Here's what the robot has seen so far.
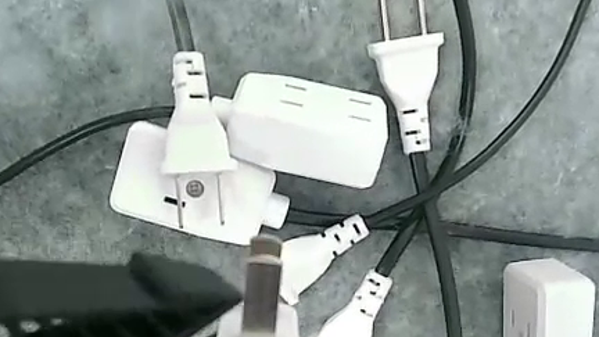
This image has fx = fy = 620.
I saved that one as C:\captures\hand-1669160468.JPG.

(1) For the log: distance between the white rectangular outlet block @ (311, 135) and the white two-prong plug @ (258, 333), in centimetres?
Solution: About 8.6 cm apart.
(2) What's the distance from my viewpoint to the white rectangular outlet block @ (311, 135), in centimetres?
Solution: I'd estimate 19.1 cm.
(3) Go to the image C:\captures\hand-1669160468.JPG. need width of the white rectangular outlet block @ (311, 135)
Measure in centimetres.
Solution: About 3.2 cm, judging by the image.
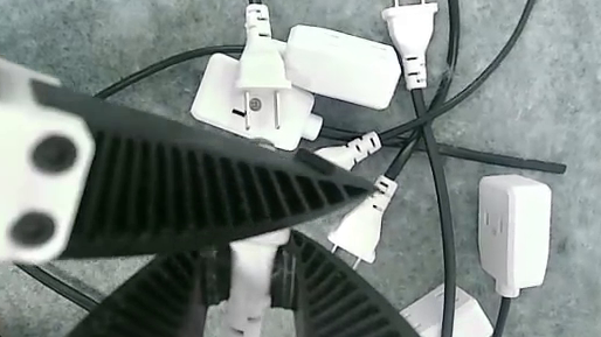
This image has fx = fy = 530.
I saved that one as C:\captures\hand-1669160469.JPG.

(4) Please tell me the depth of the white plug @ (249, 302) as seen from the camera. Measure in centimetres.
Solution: 12.8 cm.
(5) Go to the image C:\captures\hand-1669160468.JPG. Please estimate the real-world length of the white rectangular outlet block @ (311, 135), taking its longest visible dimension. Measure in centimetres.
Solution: Approximately 5.2 cm.
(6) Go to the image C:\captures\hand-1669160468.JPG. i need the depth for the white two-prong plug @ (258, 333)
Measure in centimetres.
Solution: 12.4 cm, roughly.
